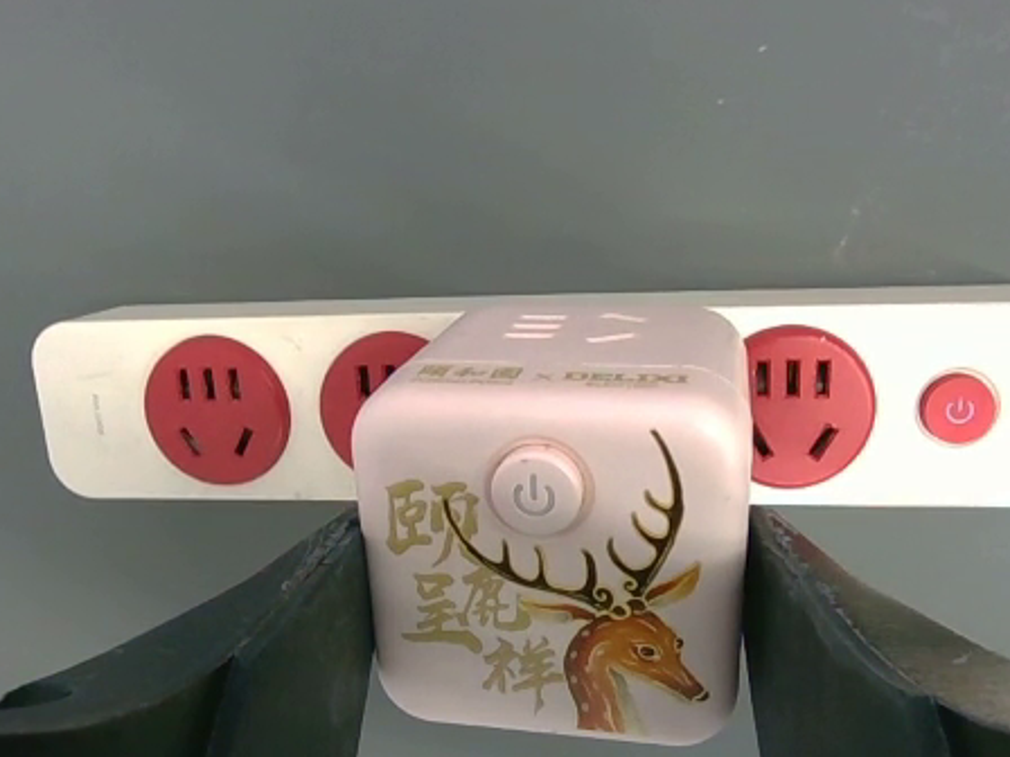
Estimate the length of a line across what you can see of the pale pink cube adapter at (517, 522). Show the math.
Physical span ~ 5.4 cm
Opposite edges: (362, 520), (745, 525)
Span in pixels = sqrt((745 - 362)**2 + (525 - 520)**2) = 383 px
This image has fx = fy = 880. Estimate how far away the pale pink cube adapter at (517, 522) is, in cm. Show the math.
Depth = focal length * physical span / span in pixels = 880 * 5.4 / 383 = 12.4 cm
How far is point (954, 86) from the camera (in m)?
0.20
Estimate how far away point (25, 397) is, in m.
0.24
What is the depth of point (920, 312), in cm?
18.5
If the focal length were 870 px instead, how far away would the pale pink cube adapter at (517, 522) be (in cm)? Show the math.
Depth = focal length * physical span / span in pixels = 870 * 5.4 / 383 = 12.3 cm
